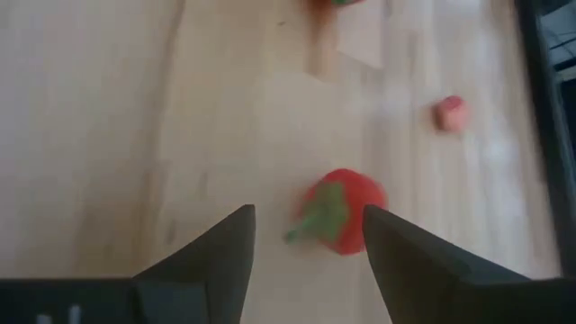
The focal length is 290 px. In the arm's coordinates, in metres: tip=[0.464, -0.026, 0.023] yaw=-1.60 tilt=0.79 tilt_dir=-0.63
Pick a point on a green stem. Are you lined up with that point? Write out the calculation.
Green stem: at (329, 212)
Spot straight below the gripper: (271, 219)
Offset right in the image ≈ 0.020 m
Offset up in the image ≈ 0.003 m
Image right, in the arm's axes = (cos(yaw), sin(yaw)) = (cos(-1.60), sin(-1.60)) = (-0.029, -1.000)
Image up, in the arm's axes = (-sin(yaw), cos(yaw)) = (1.000, -0.029)
Move = offset right × image right + offset up × image up = 0.020 × (-0.029, -1.000) + 0.003 × (1.000, -0.029) = (0.002, -0.020) m
Target = tip + move = (0.464, -0.026) + (0.002, -0.020) = (0.466, -0.046) m
Distance to move = √(0.002² + (-0.020)²) = 0.02010 m
Lined up (within 0.02 m)? 0.02010 ≥ 0.02, so no
